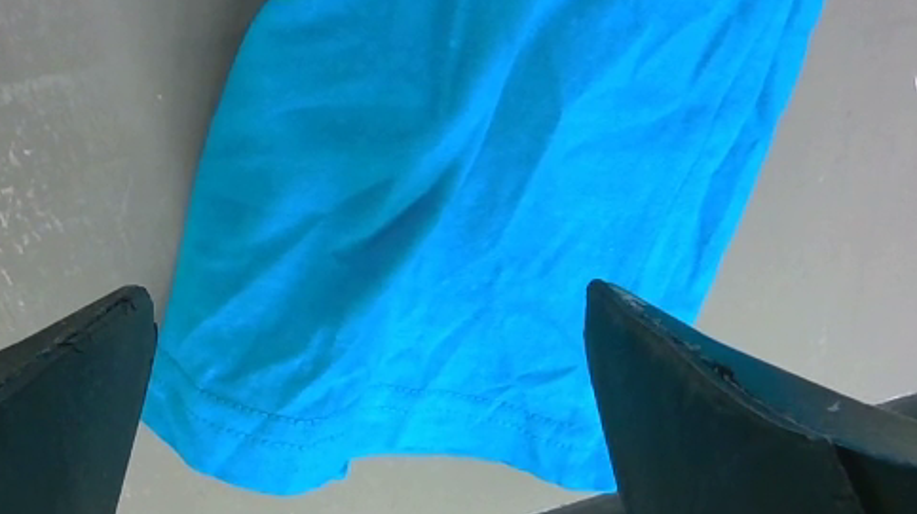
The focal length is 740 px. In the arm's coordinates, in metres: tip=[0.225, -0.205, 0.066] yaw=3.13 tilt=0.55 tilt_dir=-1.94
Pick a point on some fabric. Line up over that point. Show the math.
Fabric: pixel (523, 54)
Spot straight below the gripper: (342, 249)
Gap right in the image ≈ 0.047 m
Gap up in the image ≈ 0.043 m
Image right, in the arm's axes = (cos(yaw), sin(yaw)) = (cos(3.13), sin(3.13)) = (-1.000, 0.012)
Image up, in the arm's axes = (-sin(yaw), cos(yaw)) = (-0.012, -1.000)
Move = gap right × image right + gap up × image up = 0.047 × (-1.000, 0.012) + 0.043 × (-0.012, -1.000) = (-0.048, -0.042) m
Target = tip + move = (0.225, -0.205) + (-0.048, -0.042) = (0.177, -0.247) m
Distance to move = √((-0.048)² + (-0.042)²) = 0.064 m
Lined up to begin with (within 0.02 m)? 0.064 ≥ 0.02, so no
